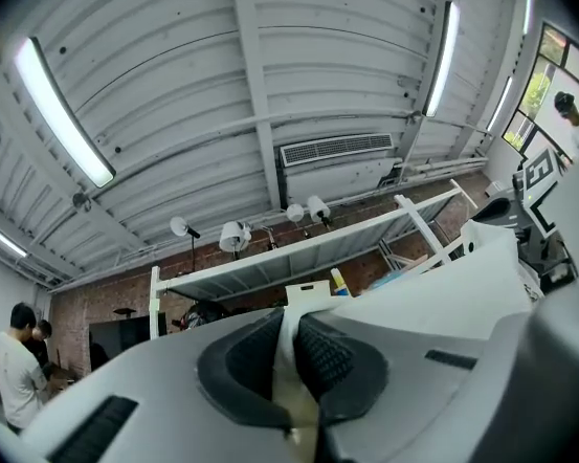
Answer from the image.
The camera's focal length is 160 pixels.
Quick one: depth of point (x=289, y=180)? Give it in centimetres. Its depth is about 142.0 centimetres.
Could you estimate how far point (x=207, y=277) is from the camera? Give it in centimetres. Around 86.4 centimetres.
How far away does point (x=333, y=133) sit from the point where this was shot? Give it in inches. Roughly 58.0 inches.
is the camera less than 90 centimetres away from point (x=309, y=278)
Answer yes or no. no
